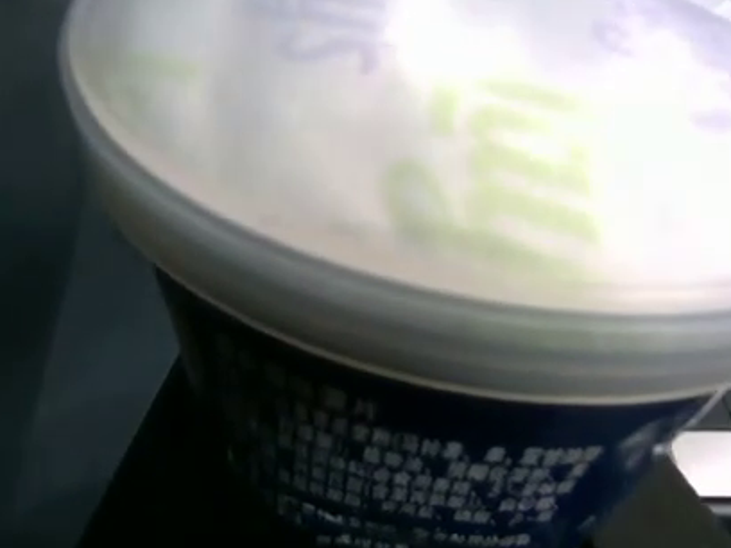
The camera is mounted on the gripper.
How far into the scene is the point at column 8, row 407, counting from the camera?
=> 0.234 metres
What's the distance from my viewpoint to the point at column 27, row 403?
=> 0.237 metres
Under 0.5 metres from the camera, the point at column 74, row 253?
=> yes
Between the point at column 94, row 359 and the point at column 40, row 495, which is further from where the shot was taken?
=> the point at column 94, row 359
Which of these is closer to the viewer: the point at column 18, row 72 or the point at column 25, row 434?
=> the point at column 25, row 434
